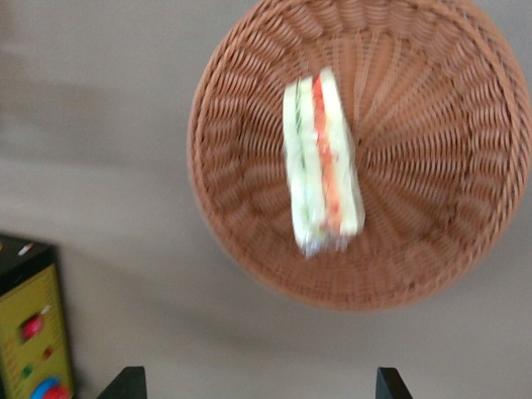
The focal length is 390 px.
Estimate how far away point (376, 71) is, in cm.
34.5
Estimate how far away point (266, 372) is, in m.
0.524
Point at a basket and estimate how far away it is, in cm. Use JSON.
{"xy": [452, 152], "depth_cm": 36.2}
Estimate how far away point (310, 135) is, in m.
0.313
